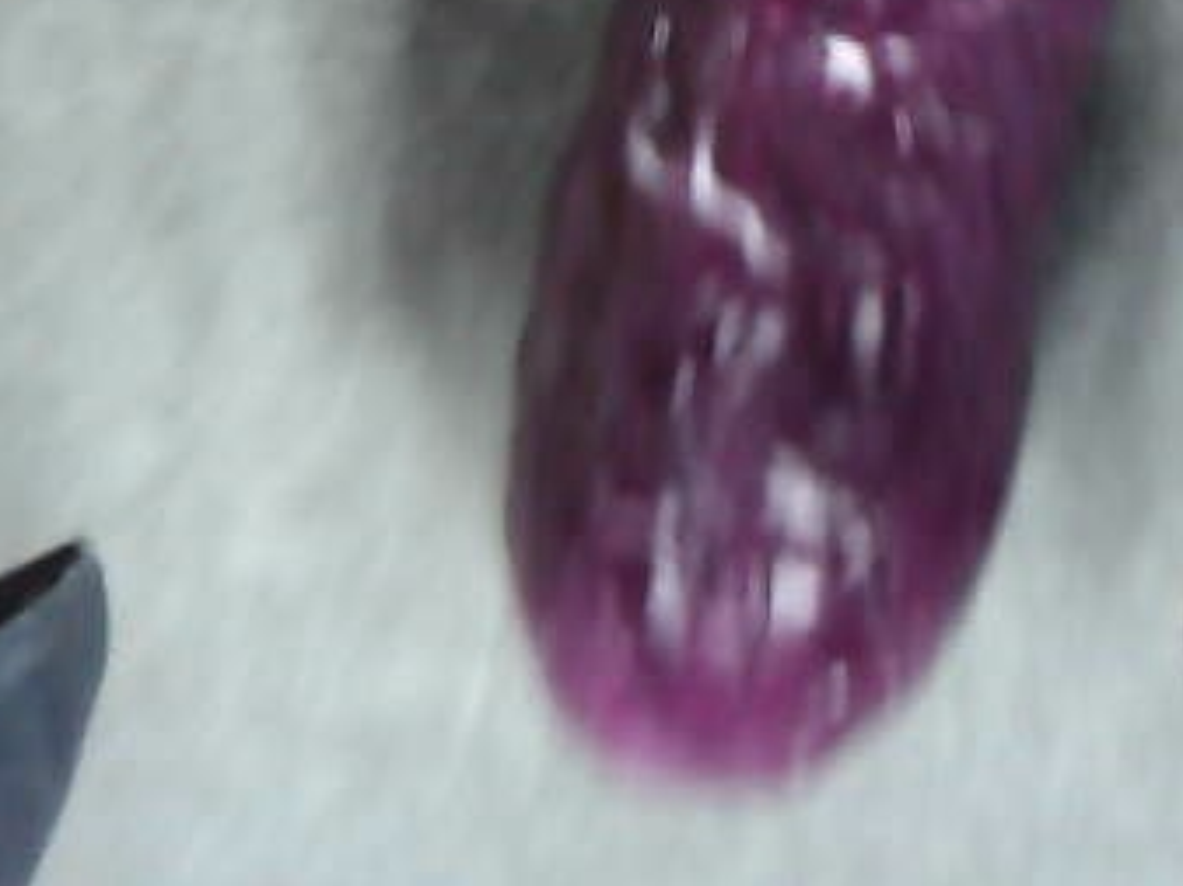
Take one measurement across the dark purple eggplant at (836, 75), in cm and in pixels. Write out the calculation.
Real size ≈ 3.8 cm
Opposite edges: (615, 21), (1070, 134)
Size in pixels = √((1070 − 615)² + (134 − 21)²) = 469 px
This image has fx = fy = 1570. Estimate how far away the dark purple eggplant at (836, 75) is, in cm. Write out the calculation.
Distance from the camera = focal length × real size / size in pixels = 1570 × 3.8 / 469 = 12.7 cm
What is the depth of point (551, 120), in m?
0.153
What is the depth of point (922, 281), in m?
0.119
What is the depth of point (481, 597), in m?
0.163
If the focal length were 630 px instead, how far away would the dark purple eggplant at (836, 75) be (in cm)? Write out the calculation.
Distance from the camera = focal length × real size / size in pixels = 630 × 3.8 / 469 = 5.1 cm
